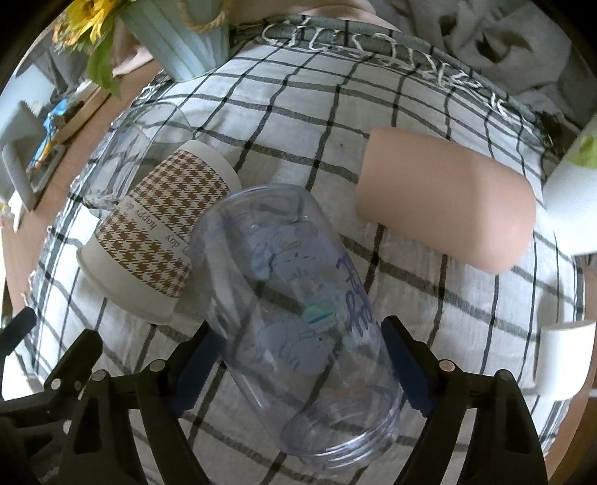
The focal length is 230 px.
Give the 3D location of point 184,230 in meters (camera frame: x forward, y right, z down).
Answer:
(0.103, -0.058, -0.013)

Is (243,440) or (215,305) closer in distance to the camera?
(215,305)

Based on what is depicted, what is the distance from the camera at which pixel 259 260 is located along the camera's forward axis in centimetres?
8.4

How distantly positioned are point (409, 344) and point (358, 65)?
12.24 inches

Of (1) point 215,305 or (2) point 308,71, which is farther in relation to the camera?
(2) point 308,71

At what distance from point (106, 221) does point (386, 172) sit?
0.147 m

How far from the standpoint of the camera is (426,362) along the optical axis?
71 mm

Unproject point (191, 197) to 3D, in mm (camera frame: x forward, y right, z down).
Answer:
(104, -55, -30)

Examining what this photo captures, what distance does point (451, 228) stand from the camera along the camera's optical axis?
10.5 cm

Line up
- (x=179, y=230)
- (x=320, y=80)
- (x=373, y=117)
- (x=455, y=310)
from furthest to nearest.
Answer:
(x=320, y=80)
(x=373, y=117)
(x=455, y=310)
(x=179, y=230)

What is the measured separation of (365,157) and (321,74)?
0.191 meters

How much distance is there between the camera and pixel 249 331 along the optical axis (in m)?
0.080

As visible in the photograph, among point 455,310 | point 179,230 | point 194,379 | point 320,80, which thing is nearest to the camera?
point 194,379

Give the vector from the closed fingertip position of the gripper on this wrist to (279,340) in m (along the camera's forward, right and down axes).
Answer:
(-0.053, -0.009, -0.008)

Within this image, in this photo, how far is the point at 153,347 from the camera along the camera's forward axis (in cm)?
13.0

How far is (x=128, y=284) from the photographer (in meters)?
0.083

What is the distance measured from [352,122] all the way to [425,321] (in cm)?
17.5

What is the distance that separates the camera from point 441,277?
0.139 meters

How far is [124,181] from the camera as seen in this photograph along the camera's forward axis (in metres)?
0.124

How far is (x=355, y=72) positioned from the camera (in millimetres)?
208

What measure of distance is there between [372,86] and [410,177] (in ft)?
0.598

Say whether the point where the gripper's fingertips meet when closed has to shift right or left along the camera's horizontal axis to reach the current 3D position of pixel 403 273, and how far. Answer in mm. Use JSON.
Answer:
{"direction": "right", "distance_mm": 66}

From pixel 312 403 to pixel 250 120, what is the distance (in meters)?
0.217

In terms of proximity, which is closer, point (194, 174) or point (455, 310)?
point (194, 174)

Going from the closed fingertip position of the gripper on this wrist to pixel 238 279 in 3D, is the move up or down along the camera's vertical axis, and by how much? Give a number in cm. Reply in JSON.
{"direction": "up", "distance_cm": 2.8}

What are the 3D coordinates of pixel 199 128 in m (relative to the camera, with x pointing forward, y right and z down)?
(0.184, -0.100, -0.125)

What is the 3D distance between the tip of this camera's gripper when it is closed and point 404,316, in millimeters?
64
